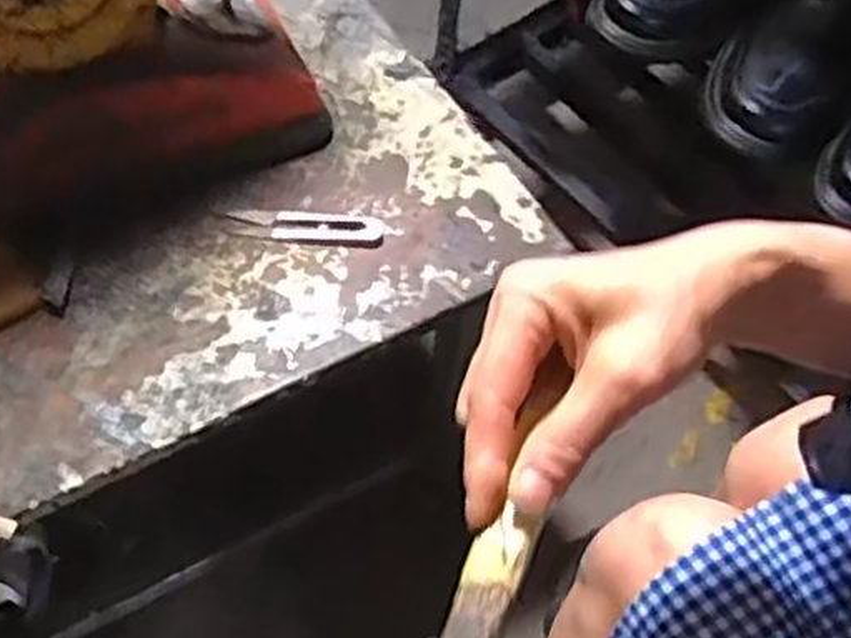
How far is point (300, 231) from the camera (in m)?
0.619
